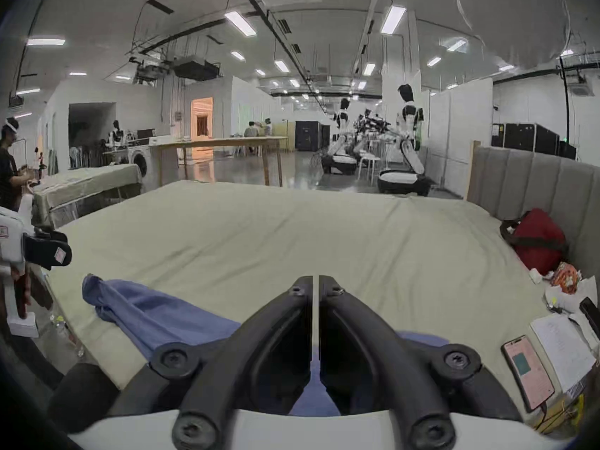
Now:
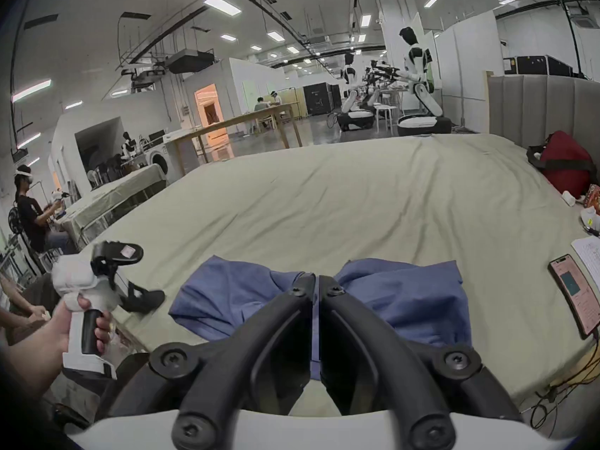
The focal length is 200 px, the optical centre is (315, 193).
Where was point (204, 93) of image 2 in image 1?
[201, 104]
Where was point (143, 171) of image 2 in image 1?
[122, 169]
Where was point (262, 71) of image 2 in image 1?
[260, 97]
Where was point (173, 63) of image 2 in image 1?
[179, 65]
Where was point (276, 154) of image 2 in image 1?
[254, 189]
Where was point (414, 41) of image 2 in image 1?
[410, 98]
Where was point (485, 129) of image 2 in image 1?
[463, 193]
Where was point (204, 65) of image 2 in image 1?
[208, 76]
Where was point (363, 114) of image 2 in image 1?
[348, 160]
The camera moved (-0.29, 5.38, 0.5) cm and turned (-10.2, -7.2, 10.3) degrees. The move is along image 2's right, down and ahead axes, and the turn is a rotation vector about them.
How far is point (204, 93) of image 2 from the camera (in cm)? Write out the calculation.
Match in image 1: (201, 104)
Lens distortion: too large to triangulate
Depth by eye ≈ 639.7 cm
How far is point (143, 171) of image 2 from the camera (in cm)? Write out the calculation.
Match in image 1: (122, 169)
Lens distortion: too large to triangulate
Depth by eye ≈ 153.9 cm
